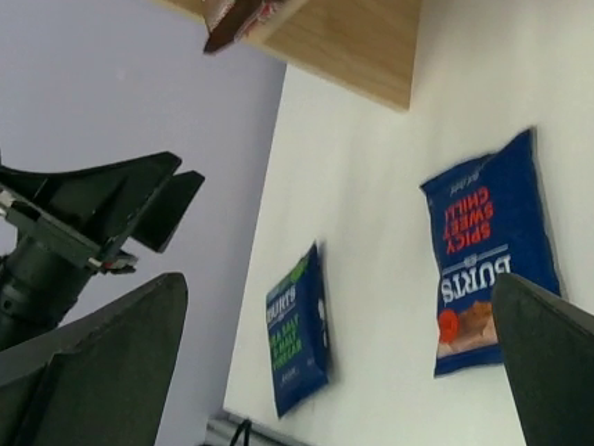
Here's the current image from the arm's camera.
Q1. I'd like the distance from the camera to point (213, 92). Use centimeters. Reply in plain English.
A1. Roughly 102.2 centimeters from the viewpoint.

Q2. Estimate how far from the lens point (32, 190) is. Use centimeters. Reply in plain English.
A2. I'd estimate 38.2 centimeters.

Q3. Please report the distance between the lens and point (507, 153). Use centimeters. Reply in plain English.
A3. Point (507, 153) sits about 47.1 centimeters away.

